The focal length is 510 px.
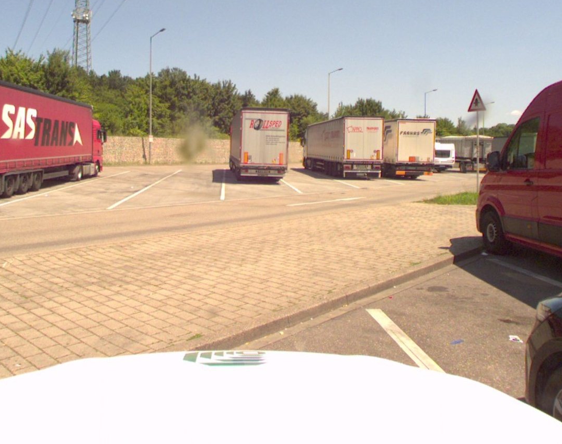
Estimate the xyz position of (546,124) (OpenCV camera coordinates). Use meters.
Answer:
(3.40, -1.29, 7.04)

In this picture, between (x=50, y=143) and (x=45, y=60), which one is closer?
(x=50, y=143)

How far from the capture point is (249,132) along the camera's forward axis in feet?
86.3

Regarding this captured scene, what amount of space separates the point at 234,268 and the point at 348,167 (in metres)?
26.9

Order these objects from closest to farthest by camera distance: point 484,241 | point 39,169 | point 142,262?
1. point 142,262
2. point 484,241
3. point 39,169

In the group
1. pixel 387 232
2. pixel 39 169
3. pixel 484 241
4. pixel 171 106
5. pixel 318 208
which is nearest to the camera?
pixel 484 241

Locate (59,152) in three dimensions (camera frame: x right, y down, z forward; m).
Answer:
(-10.11, -3.02, 21.65)

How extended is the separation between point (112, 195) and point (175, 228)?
964 centimetres

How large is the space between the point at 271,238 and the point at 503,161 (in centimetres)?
379

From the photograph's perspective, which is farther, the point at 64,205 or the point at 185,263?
the point at 64,205

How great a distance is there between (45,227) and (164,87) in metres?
45.6

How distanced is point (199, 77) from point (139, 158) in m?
17.3

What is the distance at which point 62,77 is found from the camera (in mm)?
42440

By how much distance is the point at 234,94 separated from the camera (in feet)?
203

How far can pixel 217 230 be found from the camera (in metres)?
9.50

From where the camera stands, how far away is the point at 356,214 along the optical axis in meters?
12.7

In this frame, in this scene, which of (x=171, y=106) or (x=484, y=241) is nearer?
(x=484, y=241)

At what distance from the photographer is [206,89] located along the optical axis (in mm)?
57501

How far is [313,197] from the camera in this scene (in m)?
19.8

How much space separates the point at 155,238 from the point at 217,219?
403 cm

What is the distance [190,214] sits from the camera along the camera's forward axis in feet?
44.8

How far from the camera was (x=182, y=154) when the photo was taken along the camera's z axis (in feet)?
166

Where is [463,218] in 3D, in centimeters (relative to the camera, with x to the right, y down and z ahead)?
(399, -12, 1215)
